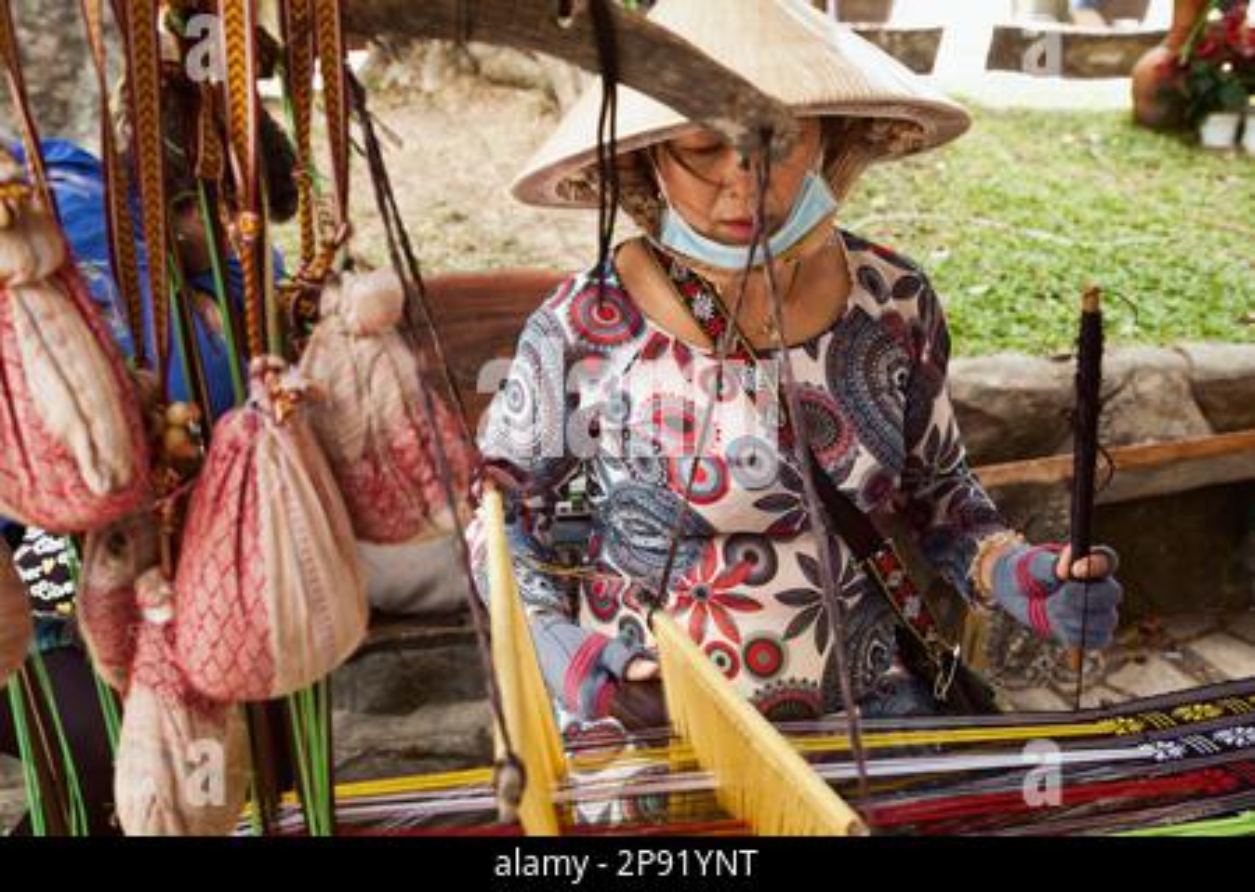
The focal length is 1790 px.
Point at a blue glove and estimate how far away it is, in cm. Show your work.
Location: (1058, 597)
Edge pixels: (994, 567), (1116, 623)
Size in the image = √((1116 - 994)² + (623 - 567)²) = 134 px
Real size ≈ 12.8 cm
Depth = focal length · real size / size in the image = 1790 · 12.8 / 134 = 171.0 cm
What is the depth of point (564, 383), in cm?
176.9
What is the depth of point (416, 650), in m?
2.45
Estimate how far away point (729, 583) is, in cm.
175.7
